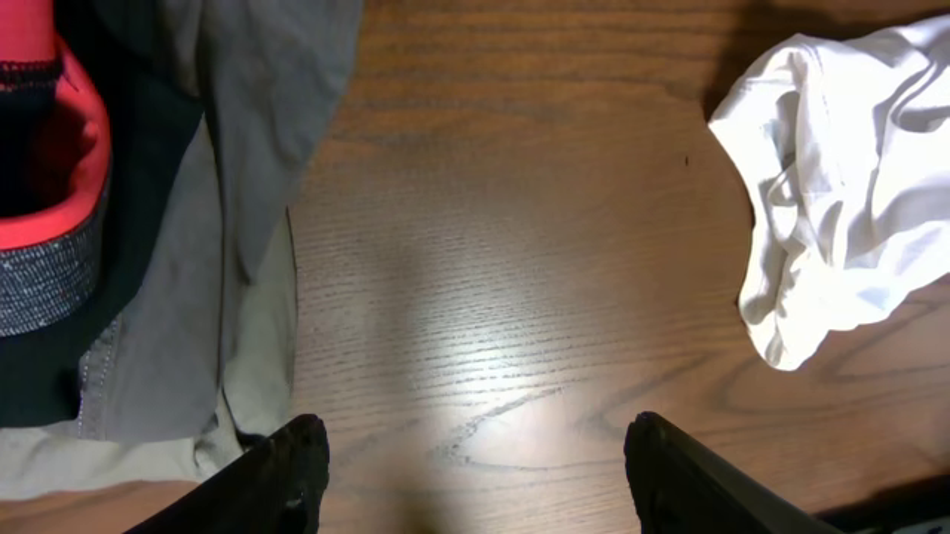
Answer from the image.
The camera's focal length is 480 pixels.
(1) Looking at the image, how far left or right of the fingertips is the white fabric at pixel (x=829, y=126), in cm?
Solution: Roughly 21.1 cm right for the white fabric at pixel (x=829, y=126).
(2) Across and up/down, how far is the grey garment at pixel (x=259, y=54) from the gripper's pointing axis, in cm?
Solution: The in-plane displacement from the gripper axis to the grey garment at pixel (x=259, y=54) amounts to 9.9 cm left and 6.4 cm up.
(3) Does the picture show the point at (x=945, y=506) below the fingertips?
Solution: Yes.
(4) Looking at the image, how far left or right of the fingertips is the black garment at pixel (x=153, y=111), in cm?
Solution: Roughly 11.4 cm left for the black garment at pixel (x=153, y=111).
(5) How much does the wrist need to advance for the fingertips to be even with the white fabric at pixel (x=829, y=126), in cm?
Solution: 22.6 cm from the fingertips.
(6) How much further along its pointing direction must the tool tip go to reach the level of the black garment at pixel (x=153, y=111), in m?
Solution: 0.105 m forward.
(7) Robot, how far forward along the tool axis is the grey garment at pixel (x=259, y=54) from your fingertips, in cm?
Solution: Around 16.6 cm to go.
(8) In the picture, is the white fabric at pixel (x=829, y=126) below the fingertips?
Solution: No.
